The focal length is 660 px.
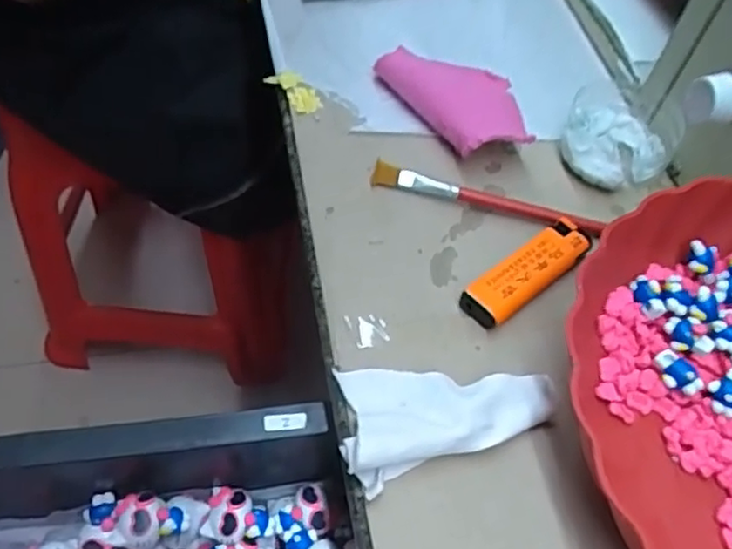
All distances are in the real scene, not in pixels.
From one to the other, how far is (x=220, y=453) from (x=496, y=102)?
0.25m

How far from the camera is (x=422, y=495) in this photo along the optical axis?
0.895 feet

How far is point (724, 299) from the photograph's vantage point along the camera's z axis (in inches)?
12.69

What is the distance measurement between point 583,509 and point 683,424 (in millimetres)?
63

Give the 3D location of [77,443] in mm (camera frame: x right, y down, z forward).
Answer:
(-131, 77, 302)

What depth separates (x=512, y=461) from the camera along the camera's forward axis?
11.26 inches

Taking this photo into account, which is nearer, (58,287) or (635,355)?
(635,355)

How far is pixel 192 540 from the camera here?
33.8 cm

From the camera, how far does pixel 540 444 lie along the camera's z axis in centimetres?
29.1

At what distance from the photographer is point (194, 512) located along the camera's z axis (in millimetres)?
337

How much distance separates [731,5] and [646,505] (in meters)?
0.26

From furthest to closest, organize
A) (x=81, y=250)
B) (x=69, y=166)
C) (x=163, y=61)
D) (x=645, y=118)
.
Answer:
(x=81, y=250) → (x=69, y=166) → (x=163, y=61) → (x=645, y=118)

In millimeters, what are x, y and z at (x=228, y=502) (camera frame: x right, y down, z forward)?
(-70, 116, 337)

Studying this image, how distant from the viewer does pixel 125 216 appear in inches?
47.14

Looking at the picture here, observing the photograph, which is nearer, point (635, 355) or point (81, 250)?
point (635, 355)

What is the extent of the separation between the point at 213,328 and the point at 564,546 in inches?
28.72

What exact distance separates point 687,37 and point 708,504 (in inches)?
10.00

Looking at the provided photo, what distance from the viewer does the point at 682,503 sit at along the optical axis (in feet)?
0.93

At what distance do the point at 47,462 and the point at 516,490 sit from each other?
20.8cm

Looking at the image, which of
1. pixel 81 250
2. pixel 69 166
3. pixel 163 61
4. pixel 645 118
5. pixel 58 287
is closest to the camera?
pixel 645 118

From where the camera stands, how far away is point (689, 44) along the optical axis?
0.38 m

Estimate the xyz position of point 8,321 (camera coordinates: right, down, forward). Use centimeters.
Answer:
(-59.6, 7.8, 110.4)

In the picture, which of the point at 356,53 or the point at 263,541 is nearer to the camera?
the point at 263,541
